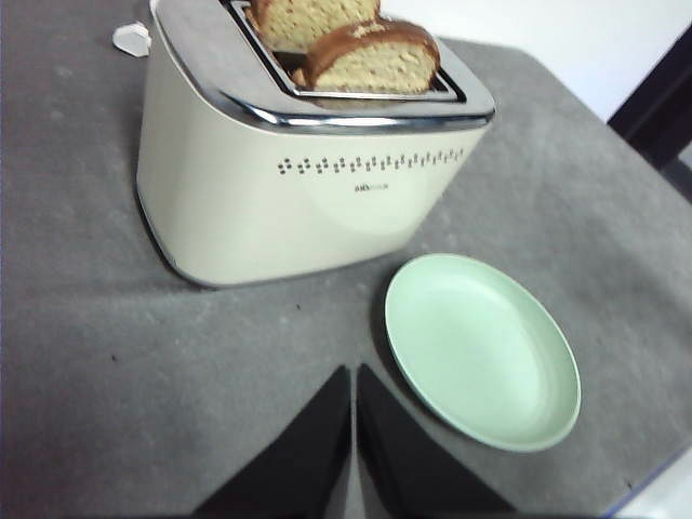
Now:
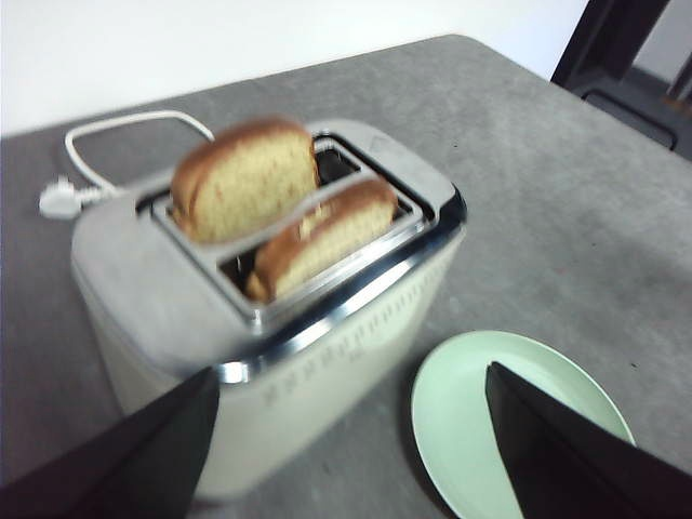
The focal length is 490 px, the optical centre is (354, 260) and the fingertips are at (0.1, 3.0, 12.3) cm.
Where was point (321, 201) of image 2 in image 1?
[378, 21]
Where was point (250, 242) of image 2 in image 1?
[303, 53]
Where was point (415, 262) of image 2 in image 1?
[438, 122]
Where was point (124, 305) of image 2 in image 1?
[191, 42]
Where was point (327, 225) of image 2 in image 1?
[378, 38]
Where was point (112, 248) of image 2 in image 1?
[192, 7]
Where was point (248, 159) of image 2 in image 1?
out of view
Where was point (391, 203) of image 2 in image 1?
[434, 64]
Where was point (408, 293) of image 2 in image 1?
[422, 154]
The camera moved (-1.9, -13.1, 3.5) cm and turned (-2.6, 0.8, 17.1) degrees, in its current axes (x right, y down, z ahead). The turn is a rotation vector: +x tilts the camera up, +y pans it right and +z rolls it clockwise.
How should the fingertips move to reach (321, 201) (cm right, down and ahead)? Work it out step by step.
In image 1: (378, 21)
Lens distortion: small
Without the rotation = (378, 21) rotated by (2.6, -0.8, -17.1) degrees = (295, -2)
Shift in y = -2 - 201 = -203 px
Pixels from centre = -2 - 260 = -262 px
Depth = (focal length * move down - pixels from centre * move ahead) / shift = (490 * (-13.1) - (-262) * 3.5) / (-203) = (-6419 - (-917)) / (-203) = -5502 / (-203) = 27.1 cm
Right of the camera = (x - centre x) * depth / focal length = (321 - 354) * 27.1 / 490 = -1.8 cm
Down from the camera = (y - centre y) * depth / focal length = (201 - 260) * 27.1 / 490 = -3.3 cm
Offset = (right, down, depth) - fingertips = (-1.8, -3.3, 27.1) - (0.1, 3.0, 12.3) = (-1.9, -6.3, 14.8) cm
Between the fingers? no
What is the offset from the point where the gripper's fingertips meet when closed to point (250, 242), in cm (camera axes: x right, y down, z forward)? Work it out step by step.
In image 1: (303, 53)
Lens distortion: small
Without the rotation = (303, 53) rotated by (2.6, -0.8, -17.1) degrees = (232, 52)
Shift in y = 52 - 242 = -190 px
Pixels from centre = 52 - 260 = -208 px
Depth = (focal length * move down - pixels from centre * move ahead) / shift = (490 * (-13.1) - (-208) * 3.5) / (-190) = (-6419 - (-728)) / (-190) = -5691 / (-190) = 30.0 cm
Right of the camera = (x - centre x) * depth / focal length = (250 - 354) * 30.0 / 490 = -6.4 cm
Down from the camera = (y - centre y) * depth / focal length = (242 - 260) * 30.0 / 490 = -1.1 cm
Offset = (right, down, depth) - fingertips = (-6.4, -1.1, 30.0) - (0.1, 3.0, 12.3) = (-6.5, -4.1, 17.7) cm
Between the fingers? no
